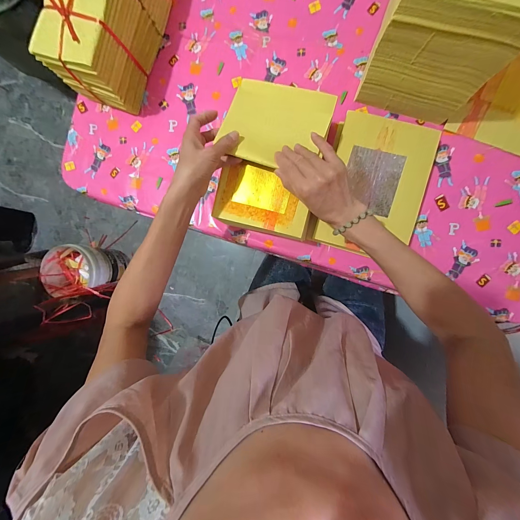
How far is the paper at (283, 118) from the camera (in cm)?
38.3
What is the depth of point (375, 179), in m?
0.425
